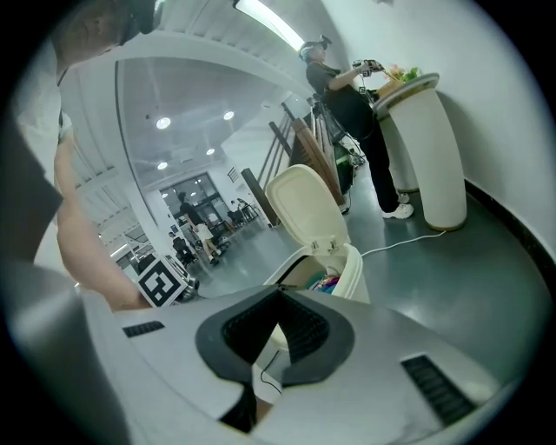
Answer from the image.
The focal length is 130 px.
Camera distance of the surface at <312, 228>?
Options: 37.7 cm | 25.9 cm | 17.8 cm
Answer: 37.7 cm
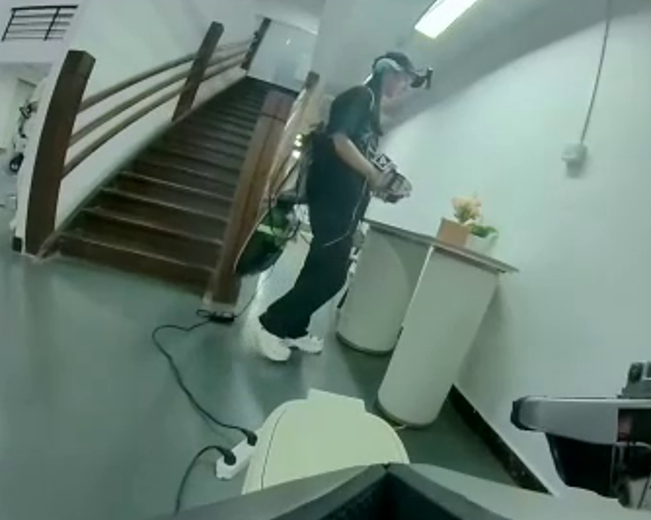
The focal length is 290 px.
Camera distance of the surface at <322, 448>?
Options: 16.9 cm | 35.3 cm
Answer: 35.3 cm
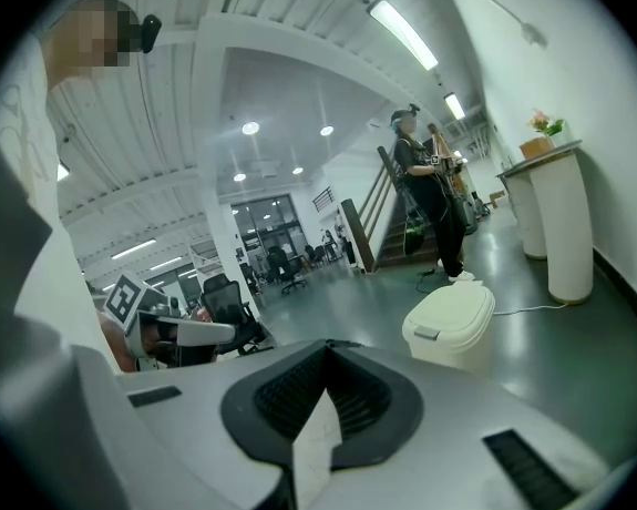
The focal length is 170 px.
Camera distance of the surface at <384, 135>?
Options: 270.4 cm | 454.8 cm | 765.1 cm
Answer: 454.8 cm
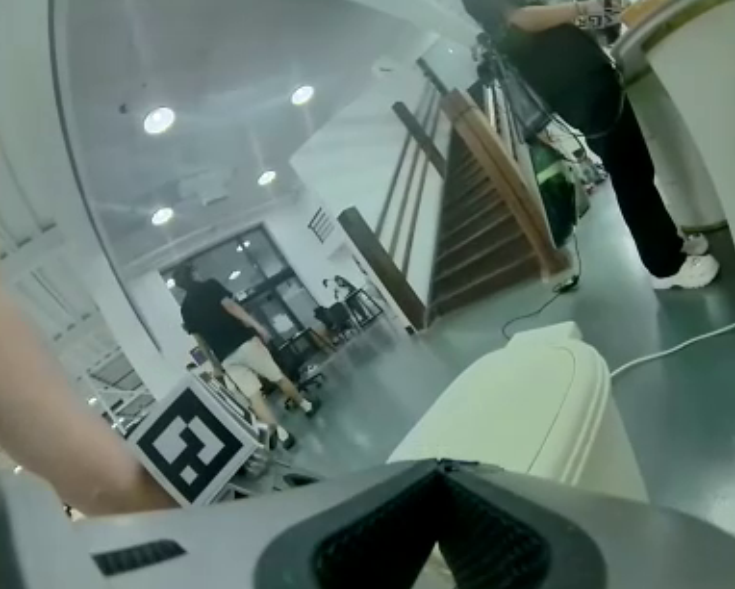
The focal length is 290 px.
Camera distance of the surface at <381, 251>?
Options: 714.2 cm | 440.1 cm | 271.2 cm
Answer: 271.2 cm
